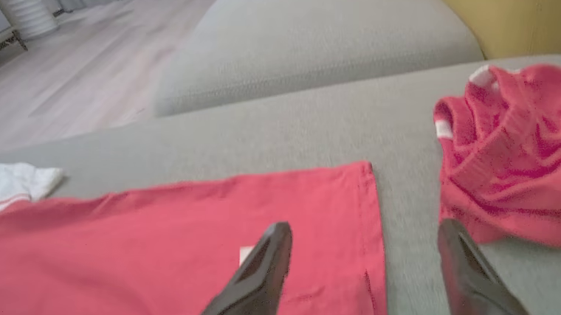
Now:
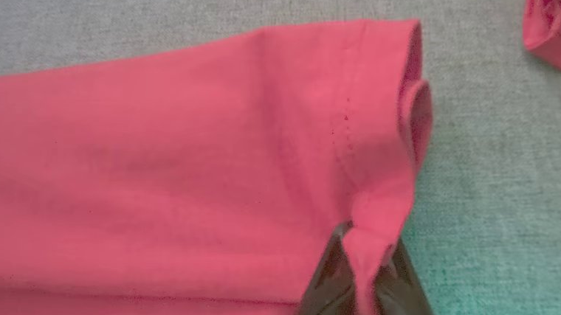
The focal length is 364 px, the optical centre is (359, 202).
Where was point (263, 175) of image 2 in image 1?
[301, 311]
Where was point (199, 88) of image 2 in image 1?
hidden
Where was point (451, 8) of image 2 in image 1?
[400, 211]
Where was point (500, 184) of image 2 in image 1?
[432, 307]
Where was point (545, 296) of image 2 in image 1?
out of view
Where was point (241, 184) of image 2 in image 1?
out of view
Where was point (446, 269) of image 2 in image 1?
out of view
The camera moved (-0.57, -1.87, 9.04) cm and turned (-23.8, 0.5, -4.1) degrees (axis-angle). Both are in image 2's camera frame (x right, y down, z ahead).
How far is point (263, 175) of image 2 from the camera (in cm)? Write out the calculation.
In image 1: (301, 311)
Lens distortion: small
Corrected for the turn = (301, 311) rotated by (23.8, -0.5, 4.1) degrees = (298, 152)
Parallax in x = 298 - 263 = 35 px
Pixels from centre = 298 - 359 = -61 px
Depth = (focal length · move right - pixels from centre · move ahead) / parallax = (364 · (-0.57) - (-61) · 9.04) / 35 = (-207.48 - (-551.44)) / 35 = 343.96 / 35 = 9.8 cm
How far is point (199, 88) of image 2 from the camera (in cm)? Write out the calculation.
In image 1: hidden, so can't triangulate
Depth by eye ≈ 11.2 cm
